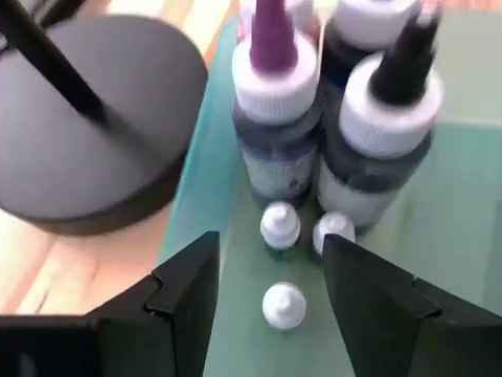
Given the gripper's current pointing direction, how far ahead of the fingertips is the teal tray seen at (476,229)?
Roughly 0.058 metres ahead of the tips.
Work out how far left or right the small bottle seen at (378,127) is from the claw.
From here, 0.027 metres right.
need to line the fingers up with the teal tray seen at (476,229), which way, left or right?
Right, that's it.
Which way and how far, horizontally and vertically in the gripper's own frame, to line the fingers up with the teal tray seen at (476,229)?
Move 0.106 metres right and 0.021 metres down.
